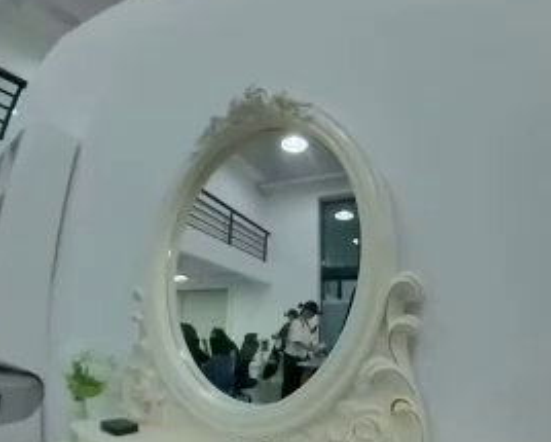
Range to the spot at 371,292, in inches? Its depth is about 17.3 inches.
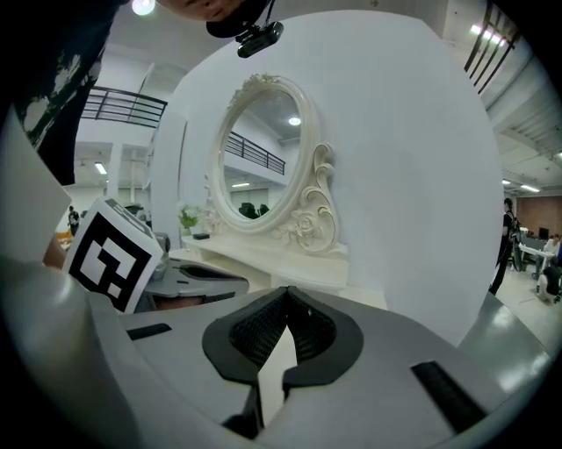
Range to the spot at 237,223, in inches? Its depth is about 20.0 inches.
